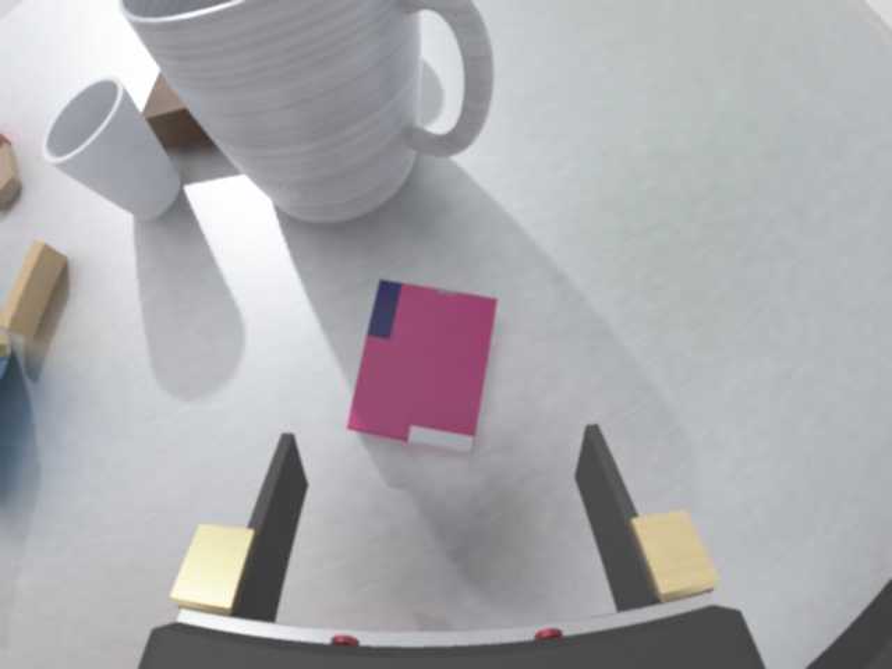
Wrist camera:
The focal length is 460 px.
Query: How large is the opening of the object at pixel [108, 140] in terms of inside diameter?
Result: 0.04 metres
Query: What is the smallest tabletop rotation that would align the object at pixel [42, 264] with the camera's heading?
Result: 23°
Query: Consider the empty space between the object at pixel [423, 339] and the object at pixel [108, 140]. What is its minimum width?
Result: 0.13 metres
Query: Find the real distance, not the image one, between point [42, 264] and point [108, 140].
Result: 0.10 metres
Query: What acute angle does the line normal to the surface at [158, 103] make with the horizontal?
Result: 90°
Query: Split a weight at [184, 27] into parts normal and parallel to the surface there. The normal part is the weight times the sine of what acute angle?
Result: 0°
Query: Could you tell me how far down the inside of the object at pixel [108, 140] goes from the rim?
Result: 0.07 metres
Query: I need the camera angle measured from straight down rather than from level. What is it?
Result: 15°
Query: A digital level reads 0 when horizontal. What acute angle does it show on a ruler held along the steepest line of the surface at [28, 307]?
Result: 90°
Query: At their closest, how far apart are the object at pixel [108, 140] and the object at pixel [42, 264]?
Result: 0.05 metres
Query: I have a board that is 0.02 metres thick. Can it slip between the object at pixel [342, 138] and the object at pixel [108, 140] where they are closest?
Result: Yes
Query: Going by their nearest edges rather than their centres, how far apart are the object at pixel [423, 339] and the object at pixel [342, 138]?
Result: 0.04 metres
